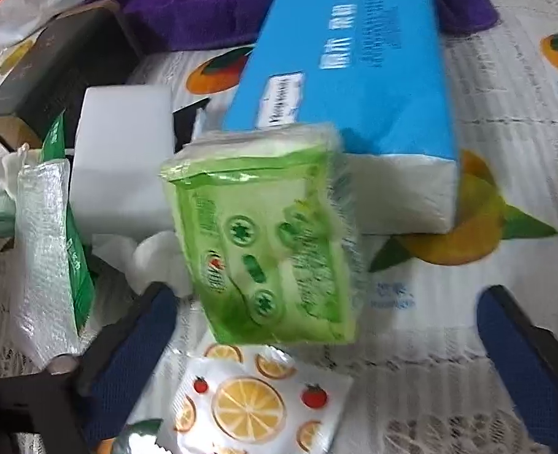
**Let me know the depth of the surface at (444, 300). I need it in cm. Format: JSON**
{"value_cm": 14.0}

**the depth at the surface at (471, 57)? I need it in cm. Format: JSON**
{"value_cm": 19.7}

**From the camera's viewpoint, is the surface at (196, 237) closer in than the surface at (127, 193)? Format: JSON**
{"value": true}

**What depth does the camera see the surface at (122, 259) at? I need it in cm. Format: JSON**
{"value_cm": 15.0}

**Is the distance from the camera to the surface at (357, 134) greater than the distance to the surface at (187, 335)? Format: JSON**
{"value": false}

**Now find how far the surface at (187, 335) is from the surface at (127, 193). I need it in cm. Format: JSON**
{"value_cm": 6.6}

